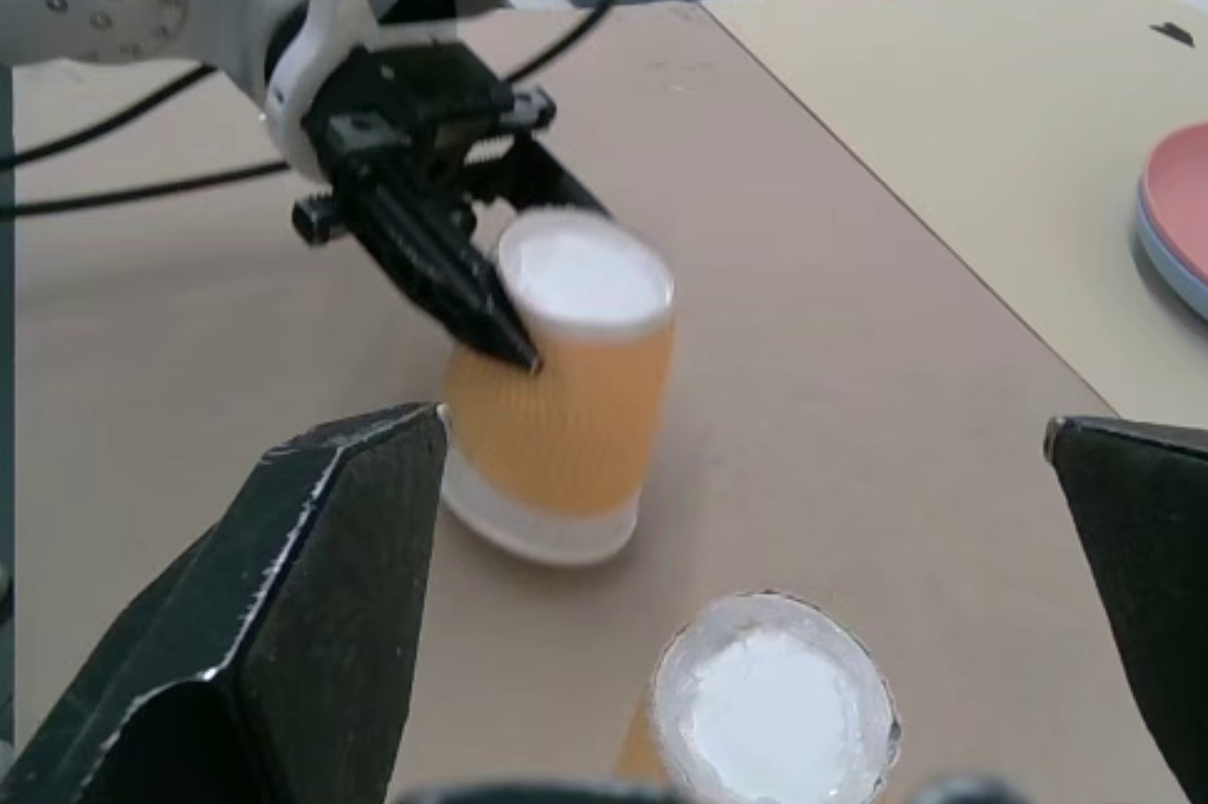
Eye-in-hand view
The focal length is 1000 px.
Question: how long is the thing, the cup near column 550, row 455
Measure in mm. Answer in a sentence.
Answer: In real life, the cup near column 550, row 455 is about 104 mm long.

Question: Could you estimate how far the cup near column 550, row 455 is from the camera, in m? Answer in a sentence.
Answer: From where the picture was taken, the cup near column 550, row 455 is about 0.284 m away.

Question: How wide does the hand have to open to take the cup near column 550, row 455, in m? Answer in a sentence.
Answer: The cup near column 550, row 455 is approximately 0.062 m in width.

